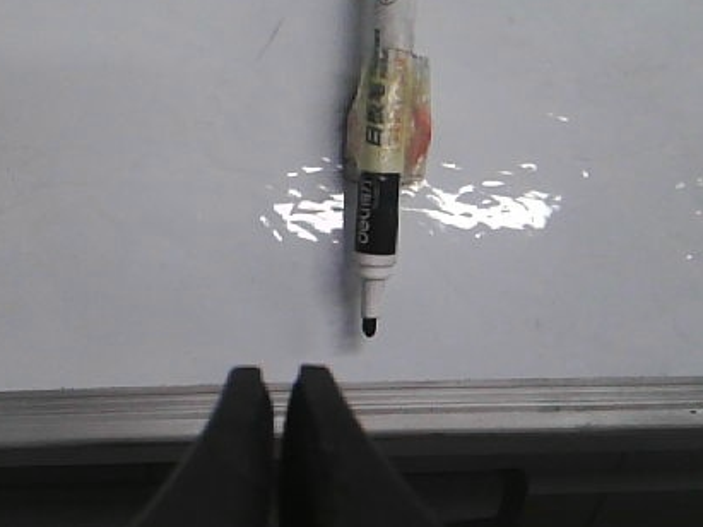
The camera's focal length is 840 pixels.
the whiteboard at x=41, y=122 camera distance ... 280 mm
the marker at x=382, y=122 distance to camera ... 271 mm
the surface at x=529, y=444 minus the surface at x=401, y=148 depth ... 49 mm
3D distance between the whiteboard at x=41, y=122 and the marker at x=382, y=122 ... 117 mm
